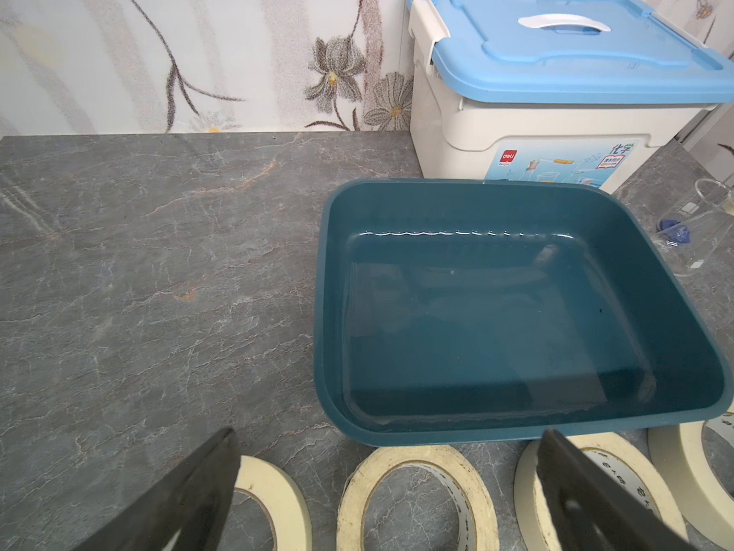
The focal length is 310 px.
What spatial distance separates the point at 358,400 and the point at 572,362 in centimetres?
22.5

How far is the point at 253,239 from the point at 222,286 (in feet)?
0.216

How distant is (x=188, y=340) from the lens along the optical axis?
311mm

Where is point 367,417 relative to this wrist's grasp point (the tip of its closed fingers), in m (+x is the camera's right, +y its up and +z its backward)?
(-0.005, -0.069, -0.180)

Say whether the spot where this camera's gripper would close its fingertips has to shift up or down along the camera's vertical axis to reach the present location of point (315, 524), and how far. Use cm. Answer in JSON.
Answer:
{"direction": "down", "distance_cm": 12.9}

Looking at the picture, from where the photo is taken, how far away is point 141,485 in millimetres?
251

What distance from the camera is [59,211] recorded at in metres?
0.386

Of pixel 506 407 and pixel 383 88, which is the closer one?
pixel 506 407

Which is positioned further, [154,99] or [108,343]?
[154,99]

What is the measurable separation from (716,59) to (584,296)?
266 millimetres

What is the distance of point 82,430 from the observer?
0.269 m

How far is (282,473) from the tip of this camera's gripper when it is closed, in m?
0.176

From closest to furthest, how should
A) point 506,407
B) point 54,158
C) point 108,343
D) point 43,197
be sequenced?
point 506,407 < point 108,343 < point 43,197 < point 54,158

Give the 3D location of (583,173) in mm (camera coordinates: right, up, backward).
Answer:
(262, 116, -355)

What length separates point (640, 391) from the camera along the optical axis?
0.292m

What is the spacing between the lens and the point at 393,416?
27.8 cm

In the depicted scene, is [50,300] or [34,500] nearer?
[34,500]

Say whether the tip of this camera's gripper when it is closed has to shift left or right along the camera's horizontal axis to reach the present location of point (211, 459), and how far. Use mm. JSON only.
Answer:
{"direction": "left", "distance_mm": 49}

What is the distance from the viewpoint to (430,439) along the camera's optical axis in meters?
0.208

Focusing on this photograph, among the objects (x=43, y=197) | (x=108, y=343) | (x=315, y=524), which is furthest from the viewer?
(x=43, y=197)

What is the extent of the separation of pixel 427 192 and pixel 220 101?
13.32 inches

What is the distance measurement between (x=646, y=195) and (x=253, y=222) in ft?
1.934

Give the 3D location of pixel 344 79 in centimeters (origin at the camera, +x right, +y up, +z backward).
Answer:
(-3.2, 27.4, -45.8)

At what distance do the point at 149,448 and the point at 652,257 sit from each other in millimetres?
503

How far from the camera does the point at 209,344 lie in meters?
0.311

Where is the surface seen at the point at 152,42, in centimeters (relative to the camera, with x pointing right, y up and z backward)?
(-27.0, 27.6, -40.0)

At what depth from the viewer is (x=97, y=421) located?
273mm
